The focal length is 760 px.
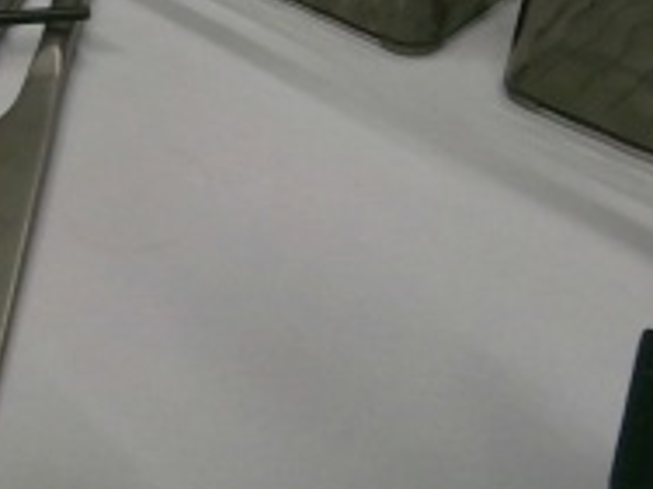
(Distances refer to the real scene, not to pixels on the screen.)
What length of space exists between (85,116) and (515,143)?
0.117 m

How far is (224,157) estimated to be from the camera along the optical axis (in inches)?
7.95

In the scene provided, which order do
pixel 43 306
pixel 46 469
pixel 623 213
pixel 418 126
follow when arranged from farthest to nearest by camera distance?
pixel 418 126 → pixel 623 213 → pixel 43 306 → pixel 46 469

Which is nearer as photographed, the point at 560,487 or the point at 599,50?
the point at 560,487

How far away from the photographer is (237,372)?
0.157 metres

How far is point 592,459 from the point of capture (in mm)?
147

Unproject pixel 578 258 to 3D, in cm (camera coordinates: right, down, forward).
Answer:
(5.4, 0.3, 18.1)

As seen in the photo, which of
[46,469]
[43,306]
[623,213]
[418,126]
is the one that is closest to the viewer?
[46,469]

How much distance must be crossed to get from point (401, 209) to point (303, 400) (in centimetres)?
5.8

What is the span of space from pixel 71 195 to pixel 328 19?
0.340ft

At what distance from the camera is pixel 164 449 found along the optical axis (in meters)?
0.144

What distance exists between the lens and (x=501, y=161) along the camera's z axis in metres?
0.203

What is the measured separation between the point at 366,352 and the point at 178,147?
81 millimetres

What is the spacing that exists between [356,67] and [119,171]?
0.251 ft

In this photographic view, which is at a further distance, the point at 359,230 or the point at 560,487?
the point at 359,230

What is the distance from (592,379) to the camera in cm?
15.9

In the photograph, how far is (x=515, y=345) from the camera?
0.164 m

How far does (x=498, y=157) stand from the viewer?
0.667ft

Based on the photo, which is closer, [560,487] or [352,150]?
[560,487]

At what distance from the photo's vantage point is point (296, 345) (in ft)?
0.532

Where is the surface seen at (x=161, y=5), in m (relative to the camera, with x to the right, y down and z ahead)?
(-0.056, -0.081, 0.253)

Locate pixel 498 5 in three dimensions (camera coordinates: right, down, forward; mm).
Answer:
(51, -73, 251)

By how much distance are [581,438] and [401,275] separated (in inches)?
1.95
